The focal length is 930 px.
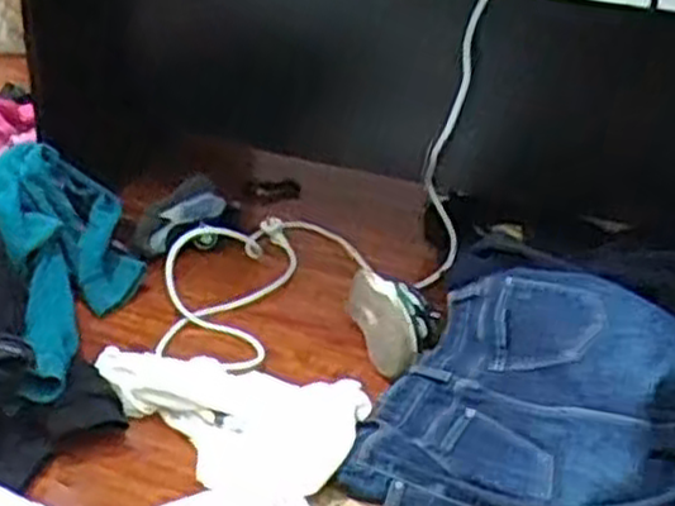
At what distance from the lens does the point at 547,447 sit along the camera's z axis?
3.396 ft

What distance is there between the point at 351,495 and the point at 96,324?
48.3cm

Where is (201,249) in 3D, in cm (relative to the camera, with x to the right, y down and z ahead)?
(-21.1, -0.5, 143.3)

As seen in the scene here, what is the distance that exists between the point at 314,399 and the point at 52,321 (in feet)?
1.15

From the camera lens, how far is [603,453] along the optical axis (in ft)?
3.28

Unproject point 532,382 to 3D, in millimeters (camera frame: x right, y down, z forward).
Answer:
(228, 152, 1095)

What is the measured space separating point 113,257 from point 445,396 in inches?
22.35

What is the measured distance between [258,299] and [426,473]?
437 mm

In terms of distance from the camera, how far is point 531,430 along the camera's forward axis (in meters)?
1.06

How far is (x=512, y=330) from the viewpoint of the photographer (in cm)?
113.3

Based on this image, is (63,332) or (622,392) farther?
(63,332)

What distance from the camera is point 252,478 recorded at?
39.02 inches

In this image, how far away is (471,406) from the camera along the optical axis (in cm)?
109.1

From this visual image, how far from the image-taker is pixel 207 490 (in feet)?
3.27

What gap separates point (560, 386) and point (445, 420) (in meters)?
0.14

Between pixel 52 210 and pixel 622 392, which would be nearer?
pixel 622 392

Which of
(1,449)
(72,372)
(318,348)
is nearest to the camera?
(1,449)

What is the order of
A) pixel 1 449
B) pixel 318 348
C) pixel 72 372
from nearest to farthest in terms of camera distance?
1. pixel 1 449
2. pixel 72 372
3. pixel 318 348

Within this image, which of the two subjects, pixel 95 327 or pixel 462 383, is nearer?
pixel 462 383

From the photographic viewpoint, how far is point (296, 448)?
103.3 centimetres

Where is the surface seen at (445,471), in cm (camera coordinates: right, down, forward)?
(11.5, 23.4, 99.8)

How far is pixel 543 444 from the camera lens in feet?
3.41

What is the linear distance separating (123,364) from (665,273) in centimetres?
74.3
